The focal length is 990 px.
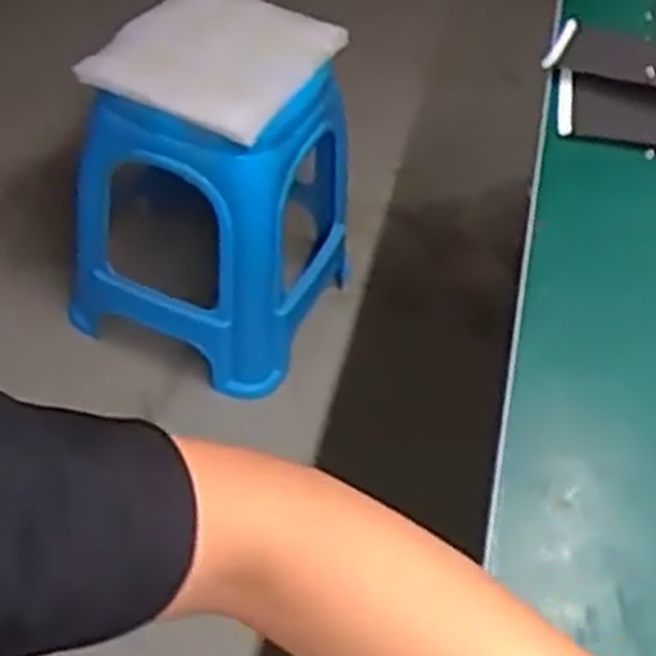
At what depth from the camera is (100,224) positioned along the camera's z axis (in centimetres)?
146.3

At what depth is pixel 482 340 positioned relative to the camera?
5.402 ft

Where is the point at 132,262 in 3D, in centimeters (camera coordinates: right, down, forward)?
(-33.5, -11.1, 168.0)

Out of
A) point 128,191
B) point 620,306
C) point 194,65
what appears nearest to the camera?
point 620,306

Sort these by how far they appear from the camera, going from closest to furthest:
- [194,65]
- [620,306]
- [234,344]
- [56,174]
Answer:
[620,306]
[194,65]
[234,344]
[56,174]

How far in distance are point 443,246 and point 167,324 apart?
20.76 inches

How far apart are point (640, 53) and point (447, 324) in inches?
32.91

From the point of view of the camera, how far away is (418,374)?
5.555 ft

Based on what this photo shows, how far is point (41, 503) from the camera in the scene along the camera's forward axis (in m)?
0.335

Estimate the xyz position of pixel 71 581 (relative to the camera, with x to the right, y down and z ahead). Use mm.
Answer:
(-87, 85, 337)

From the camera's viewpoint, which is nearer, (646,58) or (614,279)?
(614,279)

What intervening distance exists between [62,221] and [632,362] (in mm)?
1318

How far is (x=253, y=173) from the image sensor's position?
1312 mm

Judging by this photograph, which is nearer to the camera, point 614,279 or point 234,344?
point 614,279

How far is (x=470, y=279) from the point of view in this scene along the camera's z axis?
66.67 inches

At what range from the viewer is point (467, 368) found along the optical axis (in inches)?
65.12

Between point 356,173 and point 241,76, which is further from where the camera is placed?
point 356,173

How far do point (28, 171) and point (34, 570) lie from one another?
1.671m

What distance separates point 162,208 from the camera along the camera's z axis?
65.36 inches

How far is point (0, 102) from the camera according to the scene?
1976 millimetres

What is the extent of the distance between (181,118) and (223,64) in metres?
0.097

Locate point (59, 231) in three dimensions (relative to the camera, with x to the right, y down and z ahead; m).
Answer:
(-0.479, -0.173, 1.746)

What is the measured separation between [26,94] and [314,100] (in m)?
0.876
